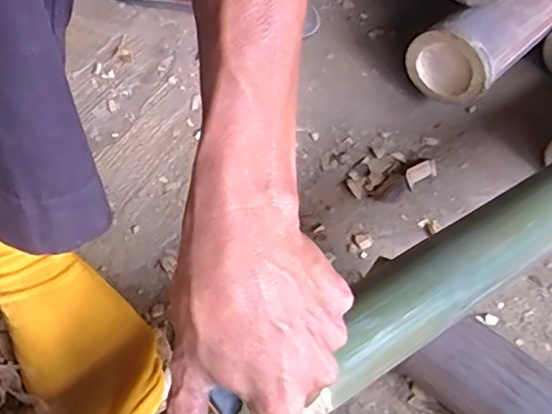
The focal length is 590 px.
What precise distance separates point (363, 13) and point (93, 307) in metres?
0.454

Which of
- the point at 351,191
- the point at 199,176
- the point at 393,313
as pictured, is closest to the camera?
the point at 199,176

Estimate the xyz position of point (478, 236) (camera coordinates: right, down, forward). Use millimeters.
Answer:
(127, 17, 387)

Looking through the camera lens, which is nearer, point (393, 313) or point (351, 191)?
point (393, 313)

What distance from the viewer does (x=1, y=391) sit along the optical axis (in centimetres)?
38.2

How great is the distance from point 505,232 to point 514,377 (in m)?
0.092

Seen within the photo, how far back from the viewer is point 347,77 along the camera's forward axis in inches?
24.30

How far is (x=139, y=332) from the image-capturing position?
419 mm

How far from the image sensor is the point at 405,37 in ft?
2.150

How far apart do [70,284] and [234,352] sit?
0.187m

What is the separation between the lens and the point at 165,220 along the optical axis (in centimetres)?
48.9

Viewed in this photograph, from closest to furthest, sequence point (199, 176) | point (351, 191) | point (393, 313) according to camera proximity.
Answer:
point (199, 176) → point (393, 313) → point (351, 191)

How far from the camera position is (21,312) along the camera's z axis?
0.371 m

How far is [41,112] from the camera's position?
0.659 ft

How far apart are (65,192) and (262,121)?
8.8cm

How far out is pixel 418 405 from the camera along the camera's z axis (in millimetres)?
444

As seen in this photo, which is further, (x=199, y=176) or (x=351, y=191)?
(x=351, y=191)

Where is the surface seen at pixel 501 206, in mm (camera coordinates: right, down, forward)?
(149, -2, 408)

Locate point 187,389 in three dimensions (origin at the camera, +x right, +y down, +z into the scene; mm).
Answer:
(-41, 81, 269)

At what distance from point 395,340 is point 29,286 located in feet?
0.748

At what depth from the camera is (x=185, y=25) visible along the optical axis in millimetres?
608

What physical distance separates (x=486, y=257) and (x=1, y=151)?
289 mm
